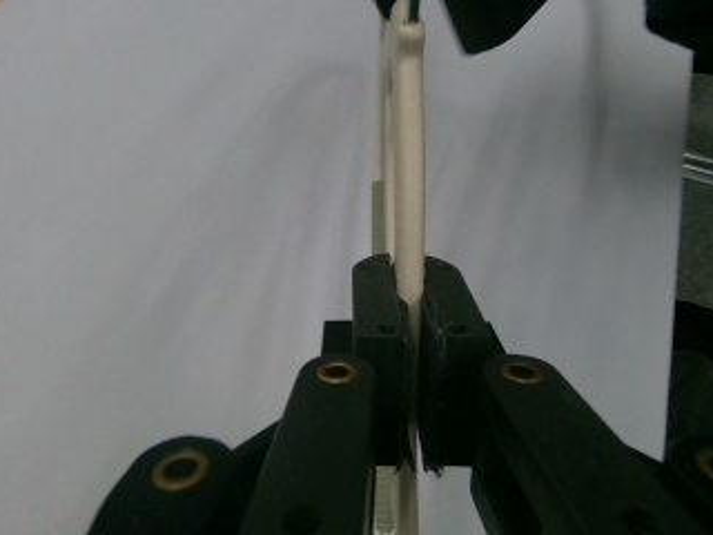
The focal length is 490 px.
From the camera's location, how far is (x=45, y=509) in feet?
0.594

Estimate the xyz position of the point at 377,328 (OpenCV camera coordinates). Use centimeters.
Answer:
(0.4, 1.0, 8.2)

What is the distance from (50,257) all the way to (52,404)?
0.080 meters

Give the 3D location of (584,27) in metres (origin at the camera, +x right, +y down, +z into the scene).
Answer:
(0.164, -0.172, 0.347)

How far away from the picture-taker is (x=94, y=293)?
0.762ft

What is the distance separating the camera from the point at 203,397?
0.670 feet

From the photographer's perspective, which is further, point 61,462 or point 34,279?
point 34,279

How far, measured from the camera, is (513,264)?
0.240 metres

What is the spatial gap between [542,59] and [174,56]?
253 mm

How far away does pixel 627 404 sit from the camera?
0.663ft

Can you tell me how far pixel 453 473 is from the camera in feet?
0.616

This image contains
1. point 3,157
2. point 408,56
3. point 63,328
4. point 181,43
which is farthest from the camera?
point 181,43

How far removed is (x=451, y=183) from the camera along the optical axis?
0.884ft

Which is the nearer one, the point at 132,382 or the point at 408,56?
the point at 408,56

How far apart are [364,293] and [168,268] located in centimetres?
17.4

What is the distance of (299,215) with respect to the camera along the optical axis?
258 millimetres

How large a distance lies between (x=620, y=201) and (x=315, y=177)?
16.7cm

